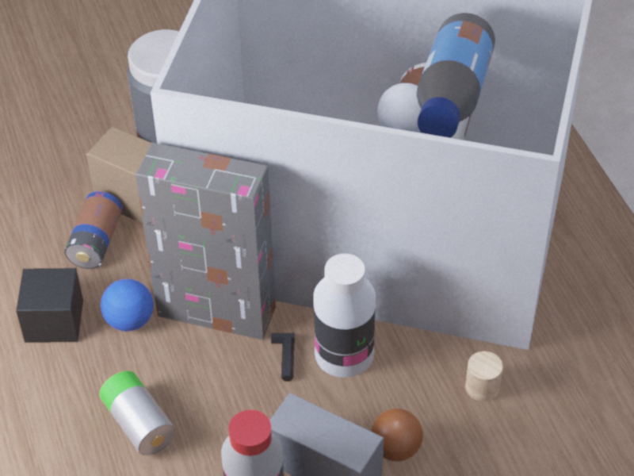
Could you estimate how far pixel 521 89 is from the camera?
123.0 centimetres

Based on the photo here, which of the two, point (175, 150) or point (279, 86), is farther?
point (279, 86)

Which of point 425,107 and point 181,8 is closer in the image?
point 425,107

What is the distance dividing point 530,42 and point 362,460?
37.9 centimetres

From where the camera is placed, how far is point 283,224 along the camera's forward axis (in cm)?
113.4

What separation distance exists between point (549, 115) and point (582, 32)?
0.16 meters

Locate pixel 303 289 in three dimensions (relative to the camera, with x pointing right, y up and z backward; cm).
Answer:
(-1.1, -4.2, -118.9)

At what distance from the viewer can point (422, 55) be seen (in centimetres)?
122.9

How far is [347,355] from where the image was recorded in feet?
3.73

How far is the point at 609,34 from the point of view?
94.33 inches

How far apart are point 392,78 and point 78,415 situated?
1.295 feet

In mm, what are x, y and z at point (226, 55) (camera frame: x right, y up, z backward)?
(-77, 155, -1232)

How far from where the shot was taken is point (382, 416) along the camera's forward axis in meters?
1.09

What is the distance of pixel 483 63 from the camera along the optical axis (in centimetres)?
111.2

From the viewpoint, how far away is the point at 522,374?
1.16m

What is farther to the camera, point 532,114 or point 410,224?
point 532,114

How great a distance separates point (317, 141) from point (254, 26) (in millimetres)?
235
